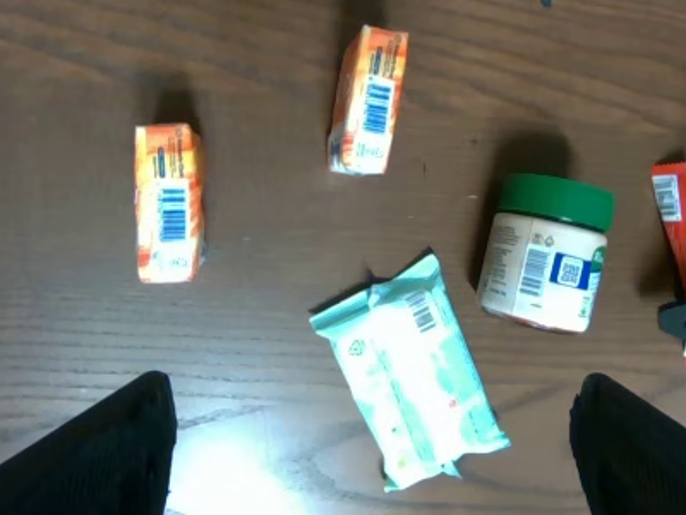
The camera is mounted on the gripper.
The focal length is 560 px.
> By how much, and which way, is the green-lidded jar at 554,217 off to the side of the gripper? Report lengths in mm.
103 right
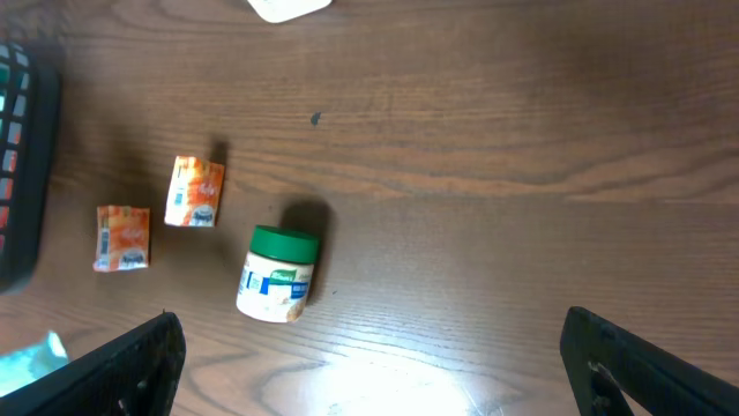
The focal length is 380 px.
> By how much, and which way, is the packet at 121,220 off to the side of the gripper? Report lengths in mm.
286 left
